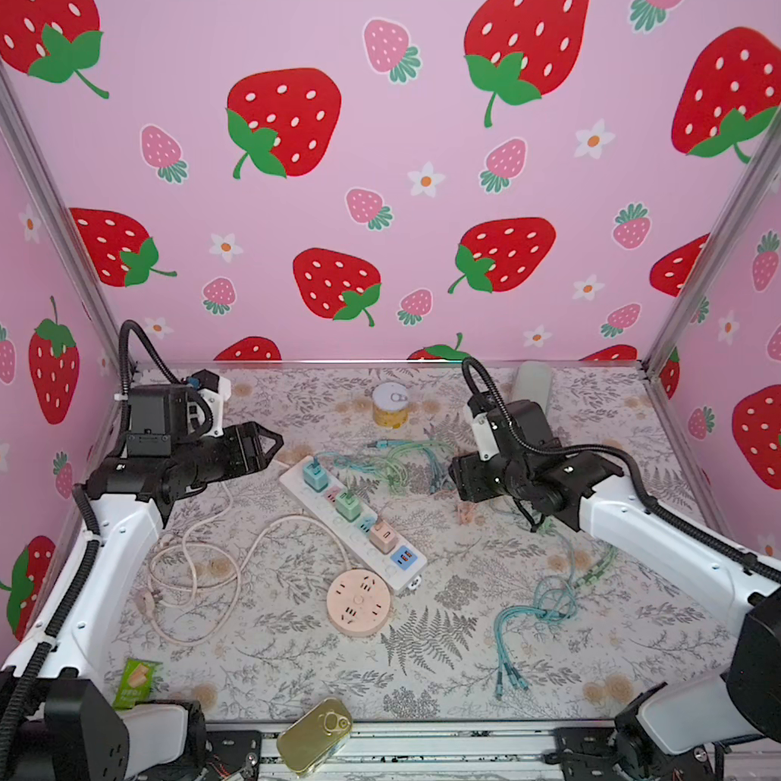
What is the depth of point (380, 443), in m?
1.086
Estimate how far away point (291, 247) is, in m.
1.063
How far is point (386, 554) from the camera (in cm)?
92.1
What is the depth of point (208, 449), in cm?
69.0
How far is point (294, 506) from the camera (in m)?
1.013
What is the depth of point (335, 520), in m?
0.964
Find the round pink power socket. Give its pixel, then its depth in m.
(359, 601), 0.873 m
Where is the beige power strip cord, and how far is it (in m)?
(232, 614), 0.889 m
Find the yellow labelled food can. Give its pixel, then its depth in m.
(390, 400), 1.105 m
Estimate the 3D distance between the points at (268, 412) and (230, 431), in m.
0.452
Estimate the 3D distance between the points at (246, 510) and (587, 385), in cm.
77.1
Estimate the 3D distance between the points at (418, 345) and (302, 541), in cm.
52.5
